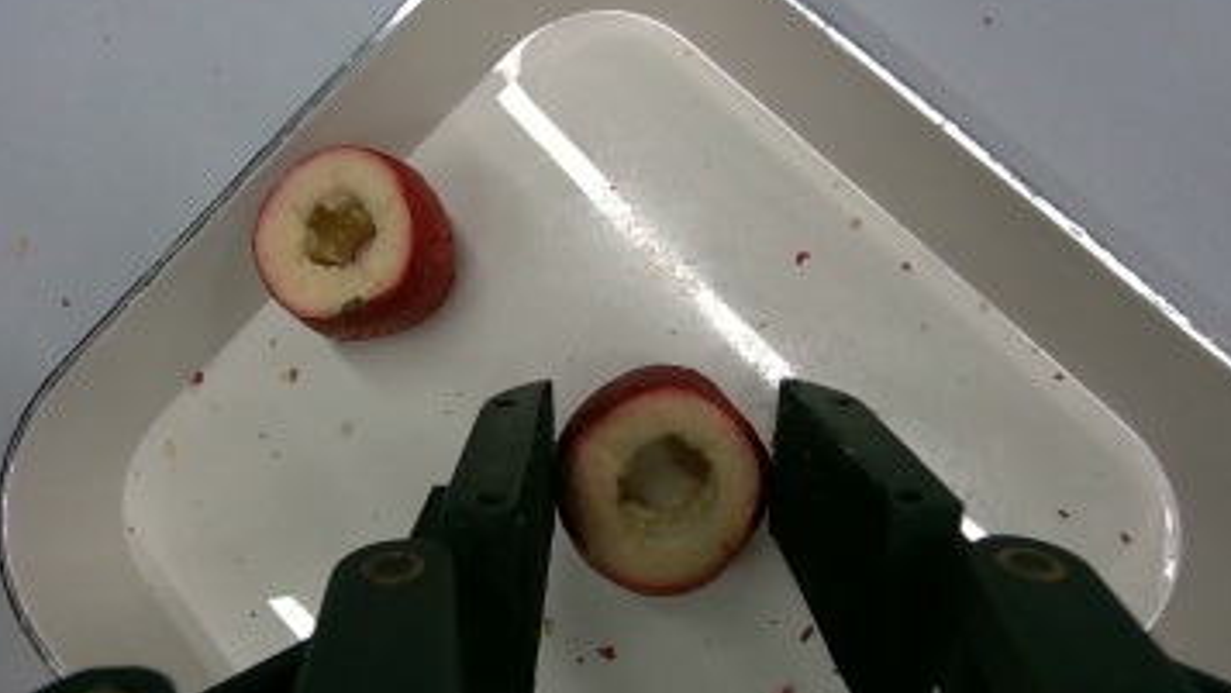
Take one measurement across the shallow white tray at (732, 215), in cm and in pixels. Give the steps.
Physical span ≈ 15.8 cm
Edges: (99, 331), (1210, 341)
Span in the image = √((1210 − 99)² + (341 − 331)²) = 1111 px
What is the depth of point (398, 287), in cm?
11.0
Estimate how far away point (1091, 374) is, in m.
0.106
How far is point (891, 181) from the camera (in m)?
0.111
